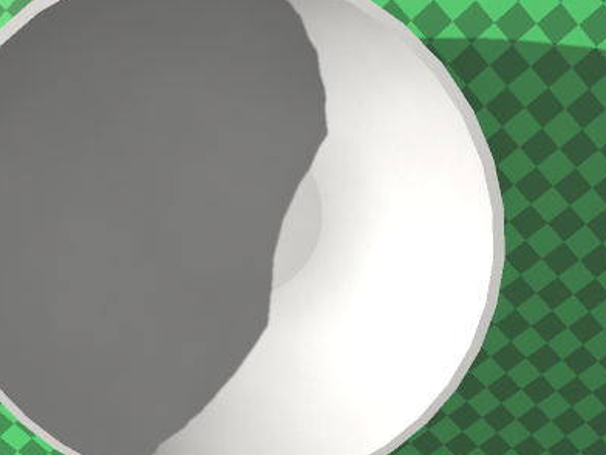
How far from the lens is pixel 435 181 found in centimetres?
18.4

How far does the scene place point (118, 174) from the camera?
206 millimetres

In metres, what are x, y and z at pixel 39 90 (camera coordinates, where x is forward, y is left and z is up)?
(0.175, 0.076, 0.040)

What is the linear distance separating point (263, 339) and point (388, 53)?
11.0 centimetres

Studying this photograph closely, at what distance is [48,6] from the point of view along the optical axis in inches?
5.83

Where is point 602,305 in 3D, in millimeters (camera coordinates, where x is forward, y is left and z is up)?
(225, -106, -28)

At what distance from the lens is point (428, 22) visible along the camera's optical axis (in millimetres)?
195

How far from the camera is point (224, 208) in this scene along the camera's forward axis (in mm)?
210

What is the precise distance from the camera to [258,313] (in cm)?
22.2

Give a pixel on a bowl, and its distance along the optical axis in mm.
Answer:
(214, 223), 212 mm

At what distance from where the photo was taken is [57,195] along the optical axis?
19.9 cm

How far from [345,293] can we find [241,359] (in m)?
0.044

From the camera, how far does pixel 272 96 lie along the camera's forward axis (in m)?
0.197

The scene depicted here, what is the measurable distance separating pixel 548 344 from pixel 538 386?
1.7cm
